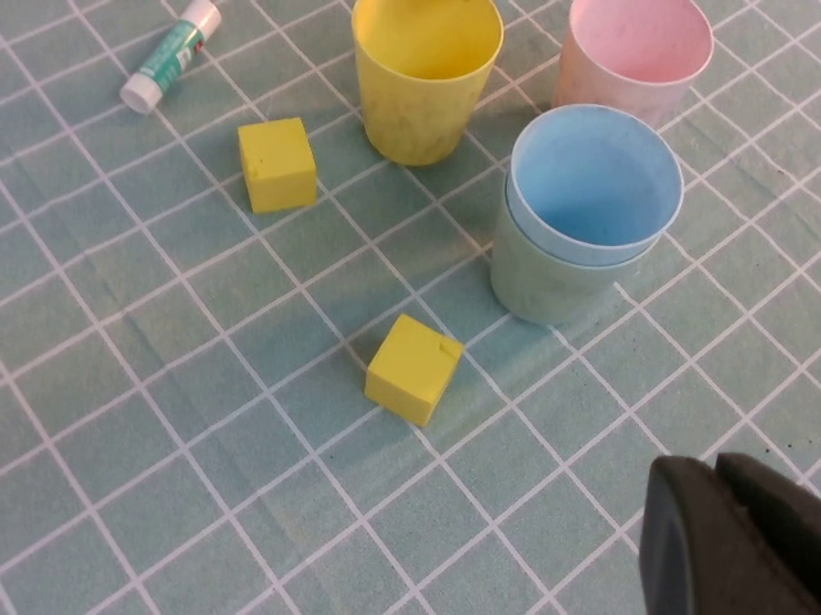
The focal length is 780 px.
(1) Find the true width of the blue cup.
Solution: roughly 7.7 centimeters
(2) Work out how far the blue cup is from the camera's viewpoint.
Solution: roughly 39.4 centimeters
